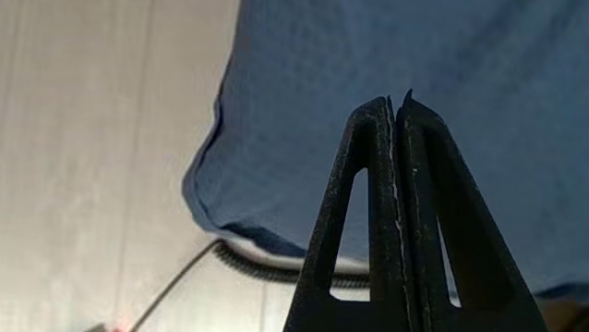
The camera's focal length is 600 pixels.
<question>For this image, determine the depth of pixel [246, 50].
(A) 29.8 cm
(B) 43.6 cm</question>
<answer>A</answer>
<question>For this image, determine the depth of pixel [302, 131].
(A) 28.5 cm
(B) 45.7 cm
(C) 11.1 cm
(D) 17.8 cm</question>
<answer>A</answer>
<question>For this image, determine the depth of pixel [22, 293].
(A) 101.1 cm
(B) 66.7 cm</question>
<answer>A</answer>
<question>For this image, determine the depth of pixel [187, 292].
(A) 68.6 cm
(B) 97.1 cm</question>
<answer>B</answer>
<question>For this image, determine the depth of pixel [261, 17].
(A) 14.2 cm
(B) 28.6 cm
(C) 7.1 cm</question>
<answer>B</answer>
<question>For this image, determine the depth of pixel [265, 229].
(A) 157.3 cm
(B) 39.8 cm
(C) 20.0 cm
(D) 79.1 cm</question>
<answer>B</answer>
